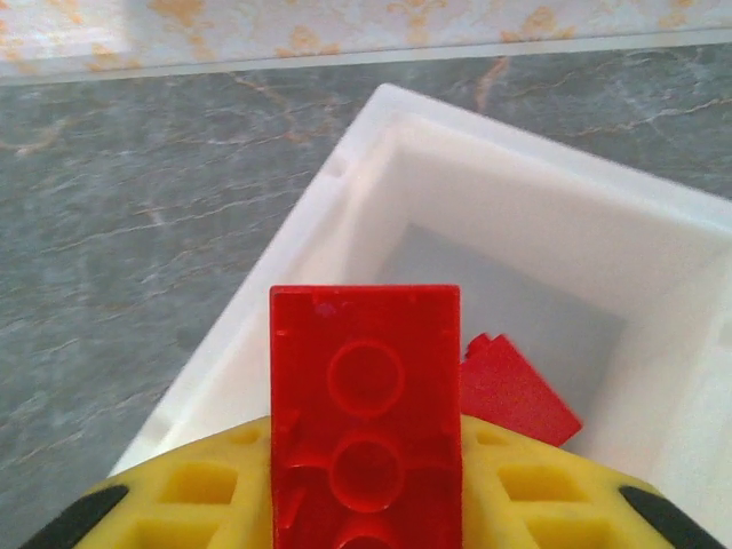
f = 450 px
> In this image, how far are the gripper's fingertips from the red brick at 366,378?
Close to 2.9 centimetres.
